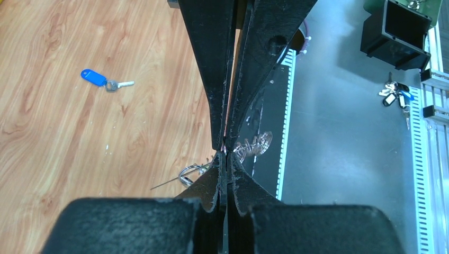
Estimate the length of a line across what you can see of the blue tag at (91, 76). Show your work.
Real size ≈ 4.9 cm
Edges: (81, 71), (105, 83)
Size in pixels = √((105 − 81)² + (83 − 71)²) = 27 px
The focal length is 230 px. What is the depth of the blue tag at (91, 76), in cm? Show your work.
Depth = focal length × real size ÷ size in pixels = 230 × 4.9 ÷ 27 = 41.7 cm
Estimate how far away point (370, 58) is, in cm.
60.3
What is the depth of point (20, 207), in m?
0.360
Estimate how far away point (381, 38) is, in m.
0.537
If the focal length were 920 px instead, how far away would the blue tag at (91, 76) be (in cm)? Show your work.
Depth = focal length × real size ÷ size in pixels = 920 × 4.9 ÷ 27 = 167.0 cm
